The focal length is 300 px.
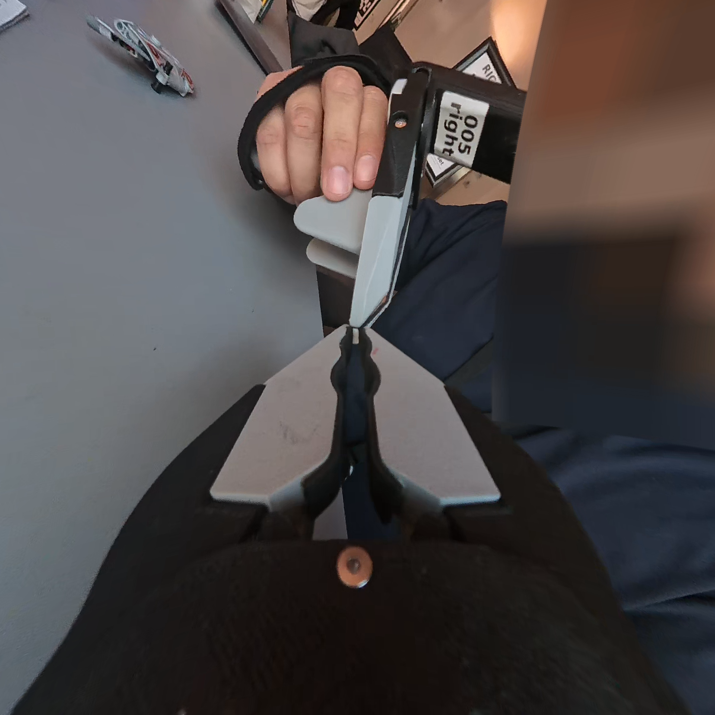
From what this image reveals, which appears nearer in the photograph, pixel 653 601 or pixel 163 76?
pixel 653 601

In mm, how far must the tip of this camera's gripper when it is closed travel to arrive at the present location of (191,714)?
131

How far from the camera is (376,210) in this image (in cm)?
14.5

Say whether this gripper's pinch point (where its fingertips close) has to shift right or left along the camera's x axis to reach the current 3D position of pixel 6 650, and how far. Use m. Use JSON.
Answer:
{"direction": "left", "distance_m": 0.099}

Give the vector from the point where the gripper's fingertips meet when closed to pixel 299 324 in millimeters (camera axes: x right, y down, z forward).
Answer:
(-50, -13, 106)

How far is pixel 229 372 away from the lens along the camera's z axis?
18.3cm

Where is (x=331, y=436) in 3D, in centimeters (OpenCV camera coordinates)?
(-0.7, 2.1, 7.8)

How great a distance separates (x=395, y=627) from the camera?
4.3cm

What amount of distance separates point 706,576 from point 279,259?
1.256ft

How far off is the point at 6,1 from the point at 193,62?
0.618 feet

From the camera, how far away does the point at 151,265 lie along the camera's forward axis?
176 mm

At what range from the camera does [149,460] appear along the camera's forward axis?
0.432ft

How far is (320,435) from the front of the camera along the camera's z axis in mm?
78

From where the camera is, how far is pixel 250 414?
0.085 metres

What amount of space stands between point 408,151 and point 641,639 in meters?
0.325

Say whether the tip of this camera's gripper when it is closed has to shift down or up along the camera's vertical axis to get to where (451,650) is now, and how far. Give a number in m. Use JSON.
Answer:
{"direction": "down", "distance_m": 0.055}

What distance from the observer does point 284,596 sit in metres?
0.046

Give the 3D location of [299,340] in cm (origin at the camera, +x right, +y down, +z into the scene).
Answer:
(-4.8, -1.4, 24.8)

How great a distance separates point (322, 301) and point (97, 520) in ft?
1.240

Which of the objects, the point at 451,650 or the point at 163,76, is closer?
the point at 451,650

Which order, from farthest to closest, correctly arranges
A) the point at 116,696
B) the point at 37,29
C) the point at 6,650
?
the point at 37,29
the point at 6,650
the point at 116,696

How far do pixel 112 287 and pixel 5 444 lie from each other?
83 mm

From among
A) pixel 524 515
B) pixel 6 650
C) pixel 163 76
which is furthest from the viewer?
pixel 163 76

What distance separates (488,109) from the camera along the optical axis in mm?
179

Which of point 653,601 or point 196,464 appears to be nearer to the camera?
point 196,464

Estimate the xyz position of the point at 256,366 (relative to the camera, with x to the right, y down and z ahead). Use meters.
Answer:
(-0.068, 0.006, 0.201)

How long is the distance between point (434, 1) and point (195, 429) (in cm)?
704.9
